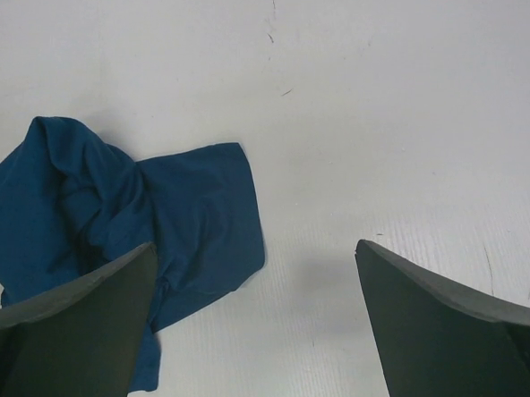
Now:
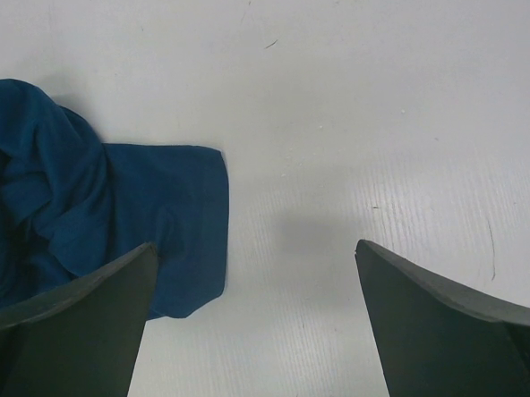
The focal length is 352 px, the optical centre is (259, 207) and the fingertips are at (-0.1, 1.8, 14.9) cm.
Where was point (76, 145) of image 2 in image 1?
[115, 163]
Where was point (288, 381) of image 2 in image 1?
out of view
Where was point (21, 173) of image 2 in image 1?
[74, 188]
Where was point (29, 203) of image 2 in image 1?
[85, 212]
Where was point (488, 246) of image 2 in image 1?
[485, 270]
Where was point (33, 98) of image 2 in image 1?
[79, 126]
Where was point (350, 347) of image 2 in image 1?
[358, 367]
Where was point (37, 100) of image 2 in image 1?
[84, 130]
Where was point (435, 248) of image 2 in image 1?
[436, 271]
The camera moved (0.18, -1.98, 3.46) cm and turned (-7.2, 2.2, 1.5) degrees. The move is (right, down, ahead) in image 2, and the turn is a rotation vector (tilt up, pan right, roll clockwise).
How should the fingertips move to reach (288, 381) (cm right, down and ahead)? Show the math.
In image 1: out of view, so can't triangulate
Depth ≈ 32.4 cm
Right of the camera ≈ 2.7 cm
Down from the camera ≈ 16.3 cm
From the fingertips = (right, down, depth) - fingertips = (2.7, 16.3, 32.4) - (-0.1, 1.8, 14.9) = (2.8, 14.5, 17.5) cm
Between the fingers? no
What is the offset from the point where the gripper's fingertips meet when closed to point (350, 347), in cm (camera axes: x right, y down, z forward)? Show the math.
In image 1: (358, 367)
Lens distortion: small
Corrected for the turn = (358, 367) rotated by (7.2, -2.2, -1.5) degrees = (343, 313)
Shift in y = 313 - 347 = -34 px
Pixels from centre = 313 - 207 = 106 px
Depth = (focal length · move down - pixels from centre · move ahead) / shift = (352 · (-1.98) - 106 · 3.46) / (-34) = (-696.96 - 366.76) / (-34) = -1063.72 / (-34) = 31.3 cm
Right of the camera ≈ 8.1 cm
Down from the camera ≈ 12.6 cm
From the fingertips = (right, down, depth) - fingertips = (8.1, 12.6, 31.3) - (-0.1, 1.8, 14.9) = (8.2, 10.8, 16.4) cm
Between the fingers? no
